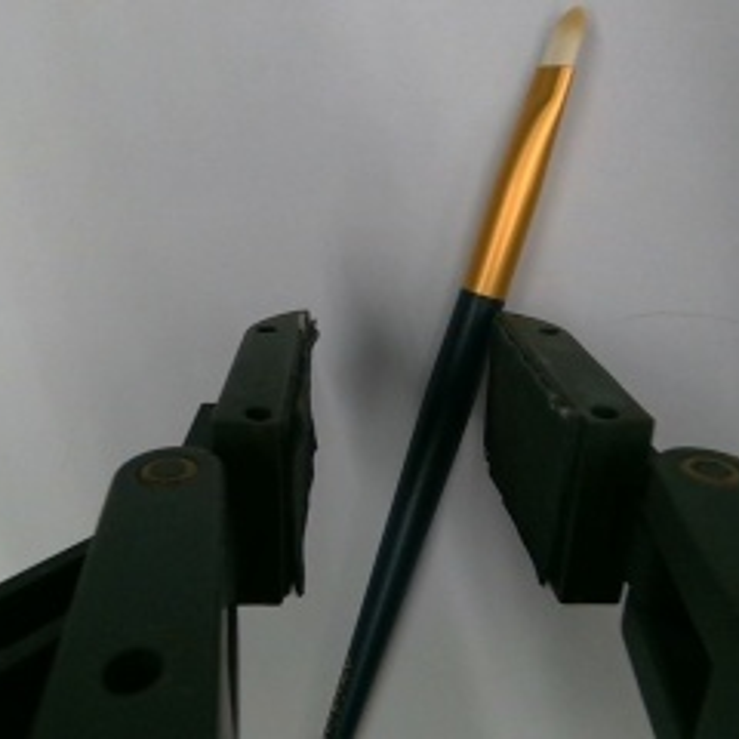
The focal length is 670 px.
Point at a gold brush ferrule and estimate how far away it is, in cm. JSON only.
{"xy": [500, 244], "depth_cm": 10.3}
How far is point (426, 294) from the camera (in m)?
0.113
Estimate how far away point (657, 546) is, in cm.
6.8
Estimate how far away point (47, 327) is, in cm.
12.7
